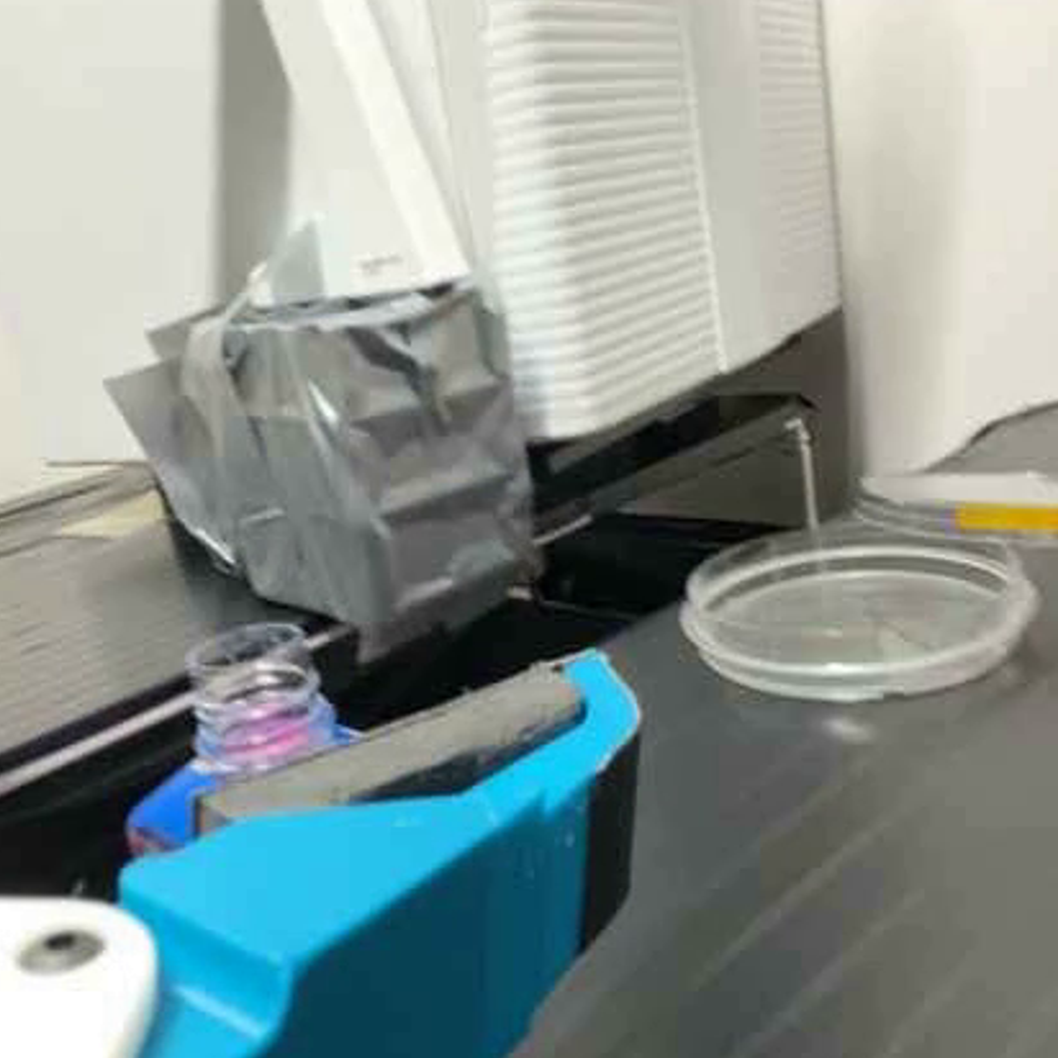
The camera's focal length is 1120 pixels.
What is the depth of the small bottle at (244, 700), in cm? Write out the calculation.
Actual size: about 3.6 cm
Endpoints: (196, 710), (319, 685)
Apparent size = sqrt((319 - 196)^2 + (710 - 685)^2) = 126 px
Depth = focal length * actual size / apparent size = 1120 * 3.6 / 126 = 32.0 cm
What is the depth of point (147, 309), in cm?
58.6
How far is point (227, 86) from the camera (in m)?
0.50
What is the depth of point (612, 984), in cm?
20.8
